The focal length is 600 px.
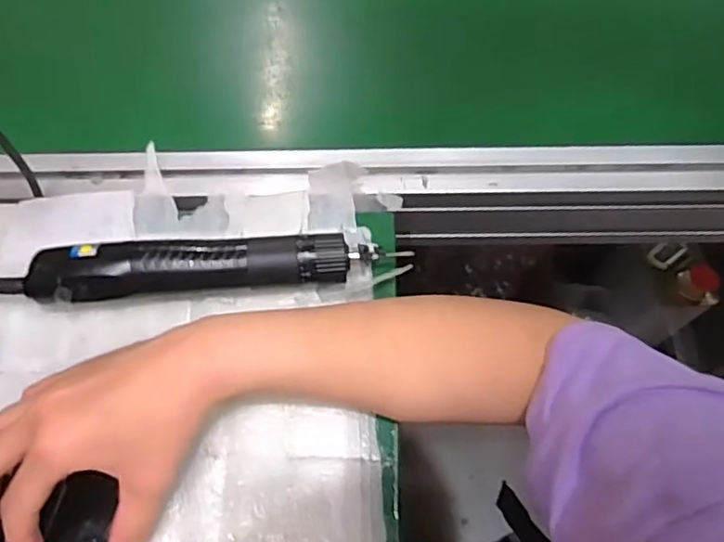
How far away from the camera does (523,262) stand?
1.074m

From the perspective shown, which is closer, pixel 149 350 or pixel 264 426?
pixel 149 350

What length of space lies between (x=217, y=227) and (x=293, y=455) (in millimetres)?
164

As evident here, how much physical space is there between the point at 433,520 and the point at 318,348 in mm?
855

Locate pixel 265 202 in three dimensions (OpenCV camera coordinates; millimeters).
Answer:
(-67, -48, 423)

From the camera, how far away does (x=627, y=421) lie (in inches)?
10.94

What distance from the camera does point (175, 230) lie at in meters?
0.422

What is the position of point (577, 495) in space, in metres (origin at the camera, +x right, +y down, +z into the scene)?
(0.102, 0.106, 0.286)

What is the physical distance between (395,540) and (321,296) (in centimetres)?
15.5

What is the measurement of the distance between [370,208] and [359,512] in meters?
0.205

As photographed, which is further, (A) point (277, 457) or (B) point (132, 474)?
(A) point (277, 457)

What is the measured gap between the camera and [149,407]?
0.997ft

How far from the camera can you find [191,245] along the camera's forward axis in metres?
0.377

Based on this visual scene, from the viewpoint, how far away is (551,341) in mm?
351

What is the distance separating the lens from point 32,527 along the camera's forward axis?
30.8 cm

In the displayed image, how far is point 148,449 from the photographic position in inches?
11.98

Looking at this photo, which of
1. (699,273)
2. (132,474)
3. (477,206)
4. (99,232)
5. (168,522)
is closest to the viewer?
(132,474)

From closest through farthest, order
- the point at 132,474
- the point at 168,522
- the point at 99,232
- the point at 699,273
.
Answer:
the point at 132,474, the point at 168,522, the point at 99,232, the point at 699,273

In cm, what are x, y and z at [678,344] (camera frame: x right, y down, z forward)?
(59.2, 13.8, 112.4)

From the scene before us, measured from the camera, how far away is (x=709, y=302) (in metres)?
0.947

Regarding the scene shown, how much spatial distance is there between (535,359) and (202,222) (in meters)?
0.240

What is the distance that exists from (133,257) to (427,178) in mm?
212

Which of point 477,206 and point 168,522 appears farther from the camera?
point 477,206
